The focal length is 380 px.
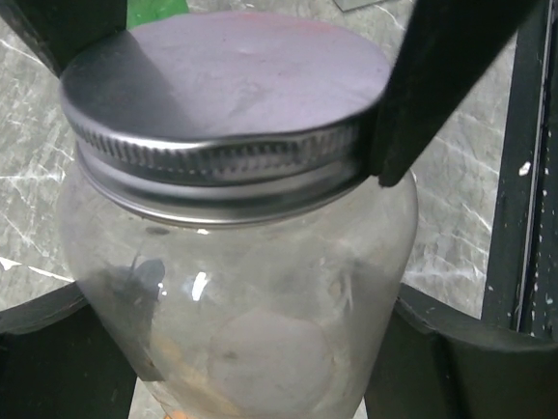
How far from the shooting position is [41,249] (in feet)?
1.15

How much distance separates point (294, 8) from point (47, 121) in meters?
0.29

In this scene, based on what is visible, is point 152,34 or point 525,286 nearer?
point 152,34

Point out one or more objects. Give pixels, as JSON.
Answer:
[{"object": "clear bottle", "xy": [251, 308]}]

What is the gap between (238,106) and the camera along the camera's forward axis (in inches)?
2.04

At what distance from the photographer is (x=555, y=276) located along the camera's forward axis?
30.5 centimetres

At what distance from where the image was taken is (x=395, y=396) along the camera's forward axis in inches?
3.52

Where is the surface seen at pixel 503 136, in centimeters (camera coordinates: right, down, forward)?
(20.4, -6.6, 34.7)

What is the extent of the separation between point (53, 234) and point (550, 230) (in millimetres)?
443

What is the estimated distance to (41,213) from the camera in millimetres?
362

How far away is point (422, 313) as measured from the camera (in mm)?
86

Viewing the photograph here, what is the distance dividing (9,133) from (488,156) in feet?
1.58

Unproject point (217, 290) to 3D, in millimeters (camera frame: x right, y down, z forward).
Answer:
(-10, 13, 62)

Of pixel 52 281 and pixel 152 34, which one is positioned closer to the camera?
pixel 152 34

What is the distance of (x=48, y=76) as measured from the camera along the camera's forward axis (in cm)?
41.5

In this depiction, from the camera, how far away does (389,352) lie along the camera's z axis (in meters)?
0.10

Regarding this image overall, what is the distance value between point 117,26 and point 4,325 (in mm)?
61

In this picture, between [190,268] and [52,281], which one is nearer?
[190,268]
